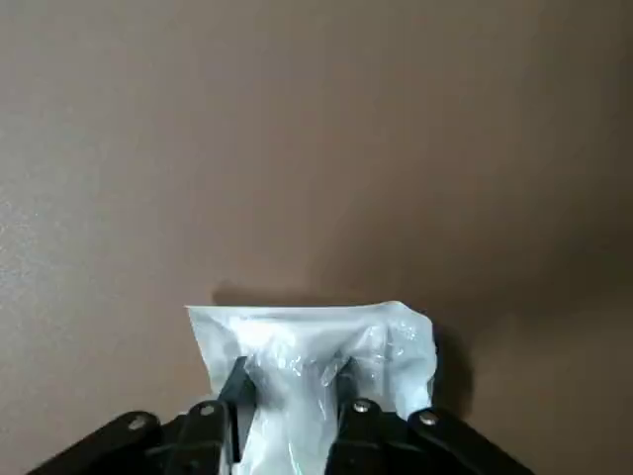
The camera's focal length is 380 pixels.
In this image, the depth of pixel (91,414) is roughly 163 mm.
The camera sees pixel (542,225) at a depth of 146 mm.
From the lens, pixel (14,333) is about 154 mm away.
Looking through the camera, pixel (613,182) is about 142 mm away.
